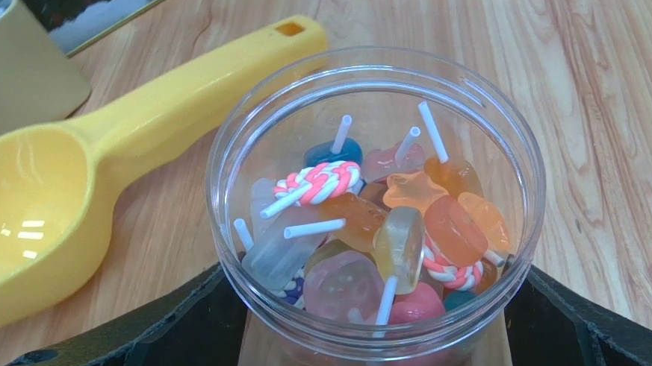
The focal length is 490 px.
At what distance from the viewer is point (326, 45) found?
225 millimetres

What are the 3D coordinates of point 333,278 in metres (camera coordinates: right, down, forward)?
(0.002, 0.023, 0.116)

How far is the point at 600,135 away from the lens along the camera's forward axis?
0.189 metres

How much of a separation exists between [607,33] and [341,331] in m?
0.204

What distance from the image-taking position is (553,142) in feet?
0.626

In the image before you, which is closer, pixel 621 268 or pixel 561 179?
pixel 621 268

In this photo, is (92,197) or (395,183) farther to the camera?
(92,197)

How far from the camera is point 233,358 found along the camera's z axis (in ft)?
0.435

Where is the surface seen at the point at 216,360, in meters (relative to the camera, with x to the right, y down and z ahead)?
(-0.027, 0.044, 0.121)

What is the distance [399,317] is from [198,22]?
21.7 cm

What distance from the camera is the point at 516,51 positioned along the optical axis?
22.4 centimetres

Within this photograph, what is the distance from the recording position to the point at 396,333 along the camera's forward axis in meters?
0.102

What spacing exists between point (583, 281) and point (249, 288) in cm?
11.4

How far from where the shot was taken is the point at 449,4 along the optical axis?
250 mm

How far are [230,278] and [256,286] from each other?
0.012 meters

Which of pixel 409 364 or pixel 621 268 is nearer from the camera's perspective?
pixel 409 364

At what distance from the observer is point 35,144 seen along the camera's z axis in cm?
18.0
